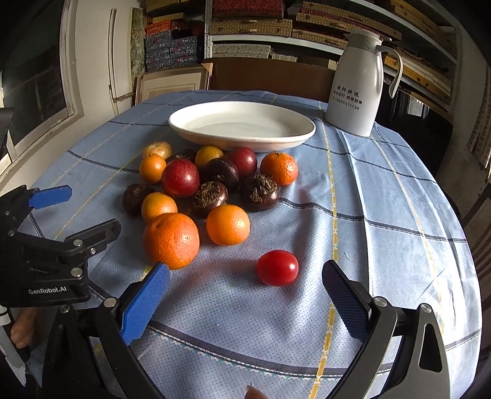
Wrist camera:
**Question:** Toward the white thermos jug at (x=353, y=103), how far does the red fruit at (x=181, y=175) need to go in each camera direction: left/right, up/down, forward/back?
[A] right by 31.6 cm / up by 22.4 cm / forward by 18.7 cm
[B] left by 31.6 cm / down by 22.4 cm / forward by 18.7 cm
[C] left by 31.6 cm / up by 22.4 cm / forward by 18.7 cm
[D] right by 31.6 cm / down by 22.4 cm / forward by 18.7 cm
**Answer:** [A] right by 31.6 cm / up by 22.4 cm / forward by 18.7 cm

**Question:** Across the image, toward the dark fruit at (x=135, y=193), which way does the small red tomato at (x=276, y=268) need to go? Left or right?
[A] left
[B] right
**Answer:** [A] left

**Question:** Which horizontal direction does the white thermos jug at (x=353, y=103) take toward the white plate at (x=227, y=125) in this image, right or left?
[A] left
[B] right
**Answer:** [A] left

**Question:** In the wrist camera image, which vertical direction is the small red tomato at (x=276, y=268) from the dark fruit at (x=135, y=193)? Choose down or up.
[A] down
[B] up
**Answer:** [A] down

**Question:** Is the white plate at (x=227, y=125) farther from or closer to the camera than the red fruit at (x=181, y=175)? State which.
[A] closer
[B] farther
**Answer:** [B] farther

**Question:** width of the small red tomato at (x=276, y=268) less than 1.6 cm?
[A] No
[B] Yes
**Answer:** [A] No

